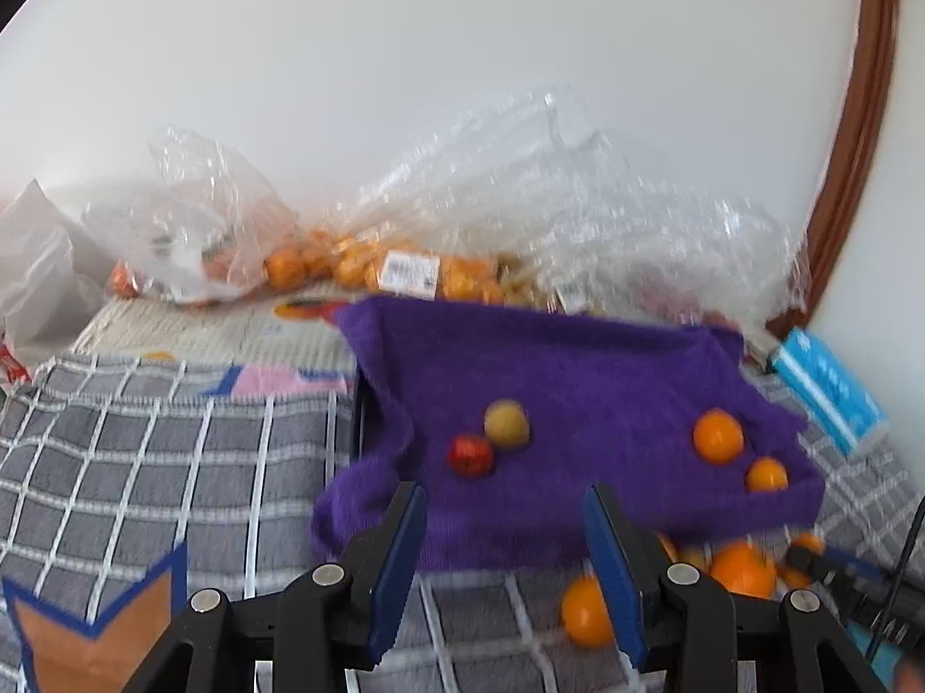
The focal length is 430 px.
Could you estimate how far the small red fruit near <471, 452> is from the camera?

22.3 cm

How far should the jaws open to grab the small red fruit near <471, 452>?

2.4 cm

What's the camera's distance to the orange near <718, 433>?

28.2 cm

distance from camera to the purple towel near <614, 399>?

32.6 cm

